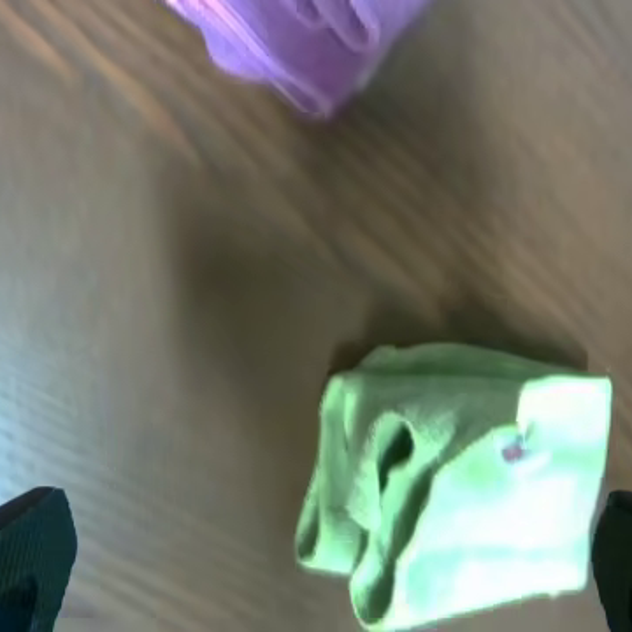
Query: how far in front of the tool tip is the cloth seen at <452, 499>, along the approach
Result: The gripper's remaining advance to be level with the cloth seen at <452, 499> is 9.9 centimetres.
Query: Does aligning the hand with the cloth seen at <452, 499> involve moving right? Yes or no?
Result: Yes.
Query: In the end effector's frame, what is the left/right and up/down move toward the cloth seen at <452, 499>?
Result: In the gripper frame, pointing the fingers straight at the cloth seen at <452, 499> calls for a shift of 4.9 centimetres to the right and 9.0 centimetres down.
